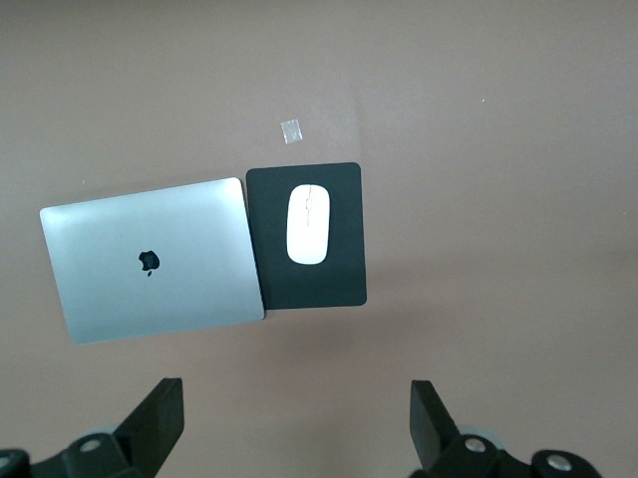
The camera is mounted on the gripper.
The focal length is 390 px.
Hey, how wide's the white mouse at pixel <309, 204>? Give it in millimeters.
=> Approximately 57 mm
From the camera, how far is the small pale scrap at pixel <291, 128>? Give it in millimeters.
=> Approximately 537 mm
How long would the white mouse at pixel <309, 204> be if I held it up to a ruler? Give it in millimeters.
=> Approximately 112 mm
